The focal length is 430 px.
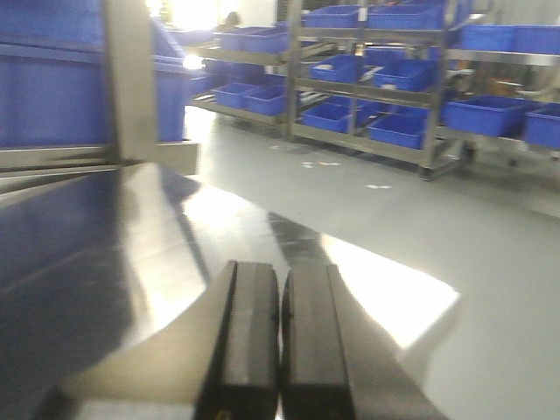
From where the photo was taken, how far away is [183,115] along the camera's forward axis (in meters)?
0.877

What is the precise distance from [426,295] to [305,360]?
39.8 cm

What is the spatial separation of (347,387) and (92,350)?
0.316m

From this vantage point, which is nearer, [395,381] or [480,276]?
[395,381]

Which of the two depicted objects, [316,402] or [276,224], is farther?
[276,224]

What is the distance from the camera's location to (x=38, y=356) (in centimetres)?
32.3

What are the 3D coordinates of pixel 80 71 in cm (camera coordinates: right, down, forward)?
(-32.6, -20.5, 74.4)

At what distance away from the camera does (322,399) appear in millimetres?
70

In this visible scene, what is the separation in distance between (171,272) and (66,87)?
46.2cm

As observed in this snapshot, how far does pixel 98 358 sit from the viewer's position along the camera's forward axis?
326mm

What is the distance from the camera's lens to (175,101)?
85.2cm

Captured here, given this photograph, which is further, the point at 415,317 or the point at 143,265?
the point at 143,265

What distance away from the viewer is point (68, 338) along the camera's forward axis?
343mm

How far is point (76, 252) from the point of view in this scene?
18.53 inches

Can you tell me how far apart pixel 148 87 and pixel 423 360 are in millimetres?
615

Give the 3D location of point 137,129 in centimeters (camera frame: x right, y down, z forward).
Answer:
(-23.8, -11.0, 77.4)

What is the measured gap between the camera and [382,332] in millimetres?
379
